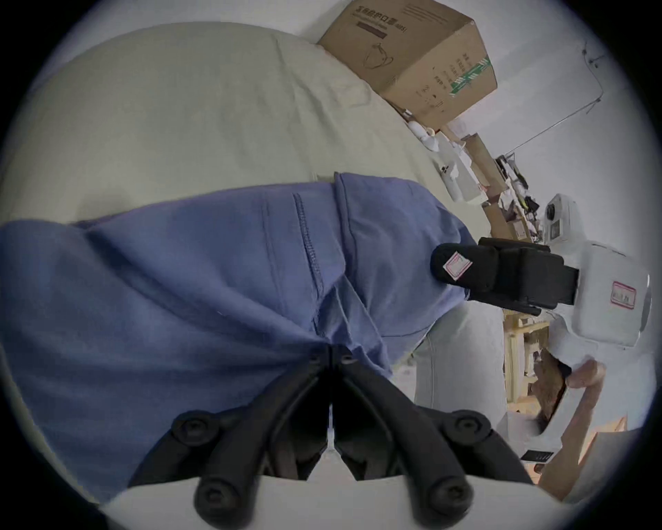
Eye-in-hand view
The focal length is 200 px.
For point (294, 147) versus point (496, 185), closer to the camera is point (294, 147).
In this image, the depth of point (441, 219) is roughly 21cm.
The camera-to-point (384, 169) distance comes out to 25cm.
